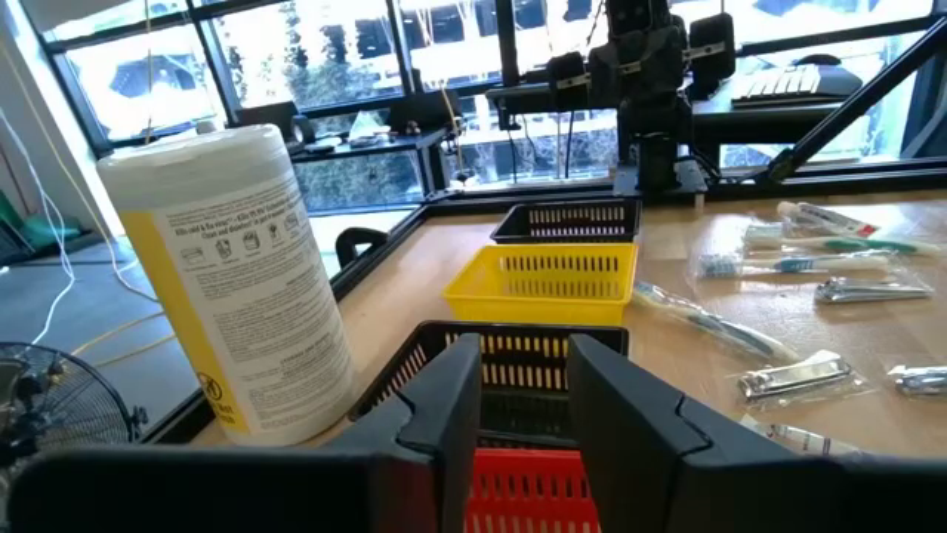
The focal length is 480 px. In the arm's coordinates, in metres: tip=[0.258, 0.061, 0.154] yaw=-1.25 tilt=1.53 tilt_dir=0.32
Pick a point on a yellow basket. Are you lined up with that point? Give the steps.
Yellow basket: at (534, 283)
Going straight down, the gripper lands: below the picture
Offset right in the picture ≈ 0.029 m
Offset up in the picture ≈ 0.340 m
Picture right, in the arm's axes = (cos(yaw), sin(yaw)) = (cos(-1.25), sin(-1.25)) = (0.315, -0.949)
Picture up, in the arm's axes = (-sin(yaw), cos(yaw)) = (0.949, 0.315)
Move = offset right × picture right + offset up × picture up = 0.029 × (0.315, -0.949) + 0.340 × (0.949, 0.315) = (0.332, 0.080) m
Target = tip + move = (0.258, 0.061) + (0.332, 0.080) = (0.590, 0.141) m
Length of the move = √(0.332² + 0.080²) = 0.342 m
Lined up (within 0.02 m)? 0.342 ≥ 0.02, so no
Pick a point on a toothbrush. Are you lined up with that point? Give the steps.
Toothbrush: at (742, 335)
Going straight down, the gripper lands: below the picture
Offset right in the picture ≈ 0.177 m
Offset up in the picture ≈ 0.230 m
Picture right, in the arm's axes = (cos(yaw), sin(yaw)) = (cos(-1.25), sin(-1.25)) = (0.315, -0.949)
Picture up, in the arm's axes = (-sin(yaw), cos(yaw)) = (0.949, 0.315)
Move = offset right × picture right + offset up × picture up = 0.177 × (0.315, -0.949) + 0.230 × (0.949, 0.315) = (0.274, -0.096) m
Target = tip + move = (0.258, 0.061) + (0.274, -0.096) = (0.532, -0.035) m
Length of the move = √(0.274² + (-0.096)²) = 0.290 m
Lined up (within 0.02 m)? 0.290 ≥ 0.02, so no
